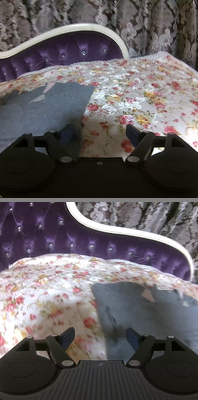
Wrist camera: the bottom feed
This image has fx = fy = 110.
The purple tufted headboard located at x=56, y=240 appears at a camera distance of 17.0 inches.
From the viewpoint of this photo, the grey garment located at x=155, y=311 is 9.7 inches away.
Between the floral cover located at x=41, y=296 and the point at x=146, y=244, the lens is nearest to the floral cover located at x=41, y=296.
